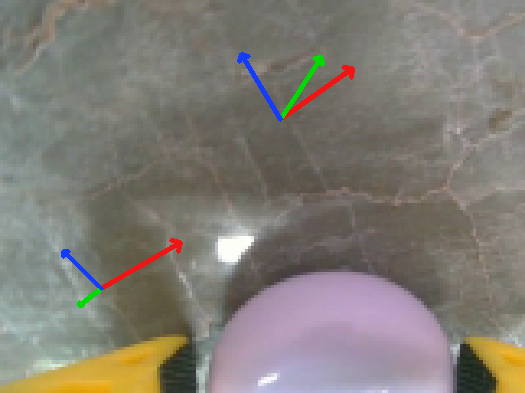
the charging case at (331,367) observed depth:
7 cm
